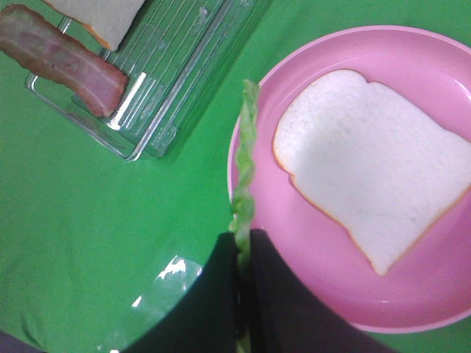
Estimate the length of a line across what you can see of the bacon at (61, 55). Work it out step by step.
True size ≈ 4.4 cm
Opposite edges: (46, 78), (73, 38)
Apparent size = √((73 - 46)² + (78 - 38)²) = 48 px
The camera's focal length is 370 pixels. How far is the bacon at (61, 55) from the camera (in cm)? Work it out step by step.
Depth = focal length · true size / apparent size = 370 · 4.4 / 48 = 33.9 cm
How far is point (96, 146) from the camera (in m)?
0.36
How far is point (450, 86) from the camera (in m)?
0.27
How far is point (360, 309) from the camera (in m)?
0.26
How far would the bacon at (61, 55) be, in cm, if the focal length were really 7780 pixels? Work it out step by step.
Depth = focal length · true size / apparent size = 7780 · 4.4 / 48 = 713.2 cm
